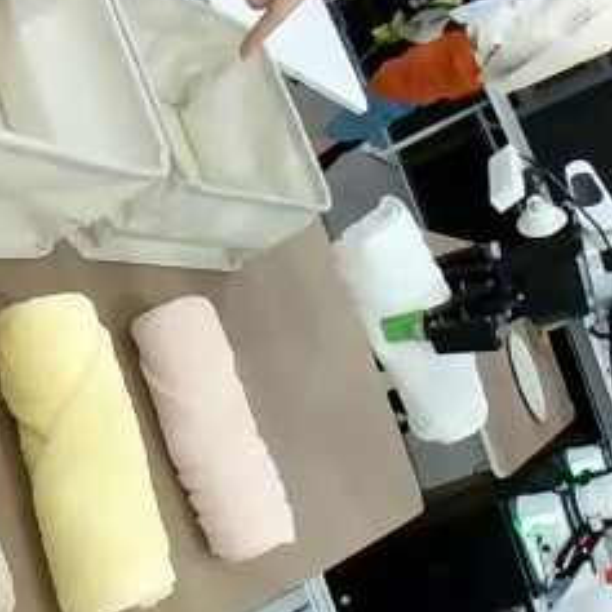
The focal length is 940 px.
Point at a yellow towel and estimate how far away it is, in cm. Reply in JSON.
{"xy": [58, 367], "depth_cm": 58.5}
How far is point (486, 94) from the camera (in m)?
4.448
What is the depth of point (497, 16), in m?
2.805
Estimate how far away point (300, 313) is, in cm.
107.8
